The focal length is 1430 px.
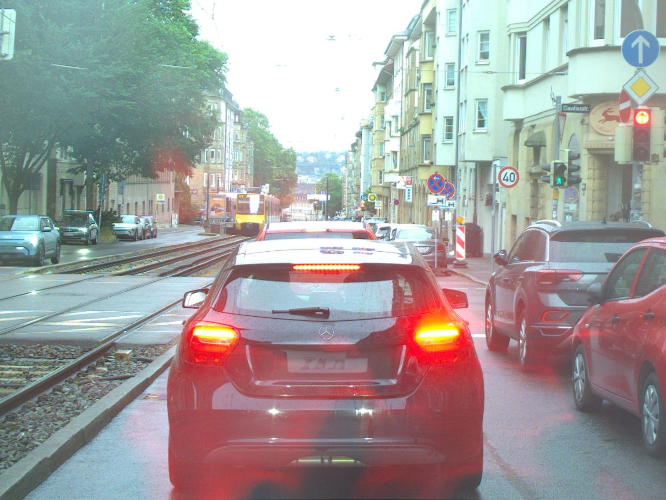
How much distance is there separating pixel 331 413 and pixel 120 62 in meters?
53.2

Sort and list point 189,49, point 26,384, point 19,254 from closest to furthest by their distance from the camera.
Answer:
point 26,384, point 19,254, point 189,49

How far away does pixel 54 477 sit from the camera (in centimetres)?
845

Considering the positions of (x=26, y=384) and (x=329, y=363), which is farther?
(x=26, y=384)

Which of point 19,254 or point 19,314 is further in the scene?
point 19,254

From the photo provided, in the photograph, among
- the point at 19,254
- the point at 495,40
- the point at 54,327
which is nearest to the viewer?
the point at 54,327

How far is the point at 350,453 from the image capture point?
752 cm

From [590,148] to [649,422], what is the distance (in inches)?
1093

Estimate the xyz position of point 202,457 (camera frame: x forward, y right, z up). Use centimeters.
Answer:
(762, -70, -110)

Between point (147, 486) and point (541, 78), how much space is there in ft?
134

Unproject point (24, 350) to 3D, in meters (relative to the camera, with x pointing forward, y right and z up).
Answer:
(16.70, -3.60, -1.16)

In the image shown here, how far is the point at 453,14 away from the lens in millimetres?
72609

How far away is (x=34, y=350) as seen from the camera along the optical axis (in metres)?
16.8

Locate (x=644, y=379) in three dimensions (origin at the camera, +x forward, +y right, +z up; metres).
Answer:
(9.71, 2.13, -0.88)

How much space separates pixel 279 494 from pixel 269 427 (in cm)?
58

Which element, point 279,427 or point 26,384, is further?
point 26,384

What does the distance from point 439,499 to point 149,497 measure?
5.30ft

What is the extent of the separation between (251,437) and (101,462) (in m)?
2.06

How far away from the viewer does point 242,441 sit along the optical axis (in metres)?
7.51

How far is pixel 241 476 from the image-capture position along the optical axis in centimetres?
758

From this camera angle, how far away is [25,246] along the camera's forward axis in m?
43.2

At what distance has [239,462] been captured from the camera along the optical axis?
298 inches

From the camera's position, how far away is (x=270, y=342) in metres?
7.61
